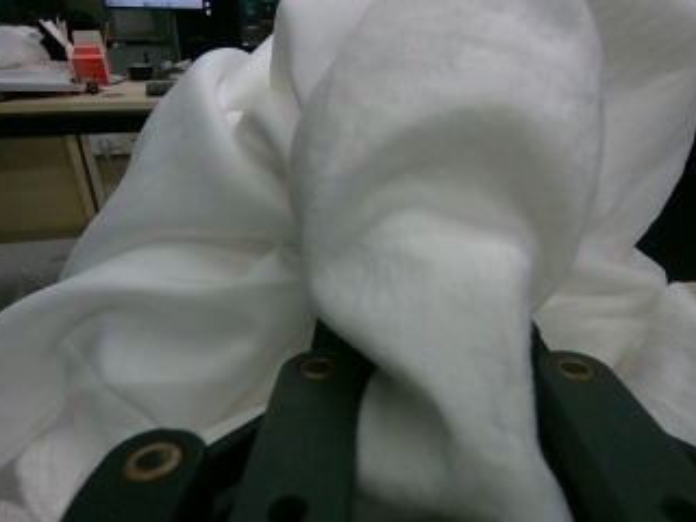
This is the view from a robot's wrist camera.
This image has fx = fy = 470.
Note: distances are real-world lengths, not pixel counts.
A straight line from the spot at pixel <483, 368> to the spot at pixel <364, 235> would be 2.8 cm long.
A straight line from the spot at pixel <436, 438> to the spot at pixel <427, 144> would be 4.5 cm long.
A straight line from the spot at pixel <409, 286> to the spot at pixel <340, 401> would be 2.0 cm long.
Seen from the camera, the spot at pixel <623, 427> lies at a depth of 5.9 cm.
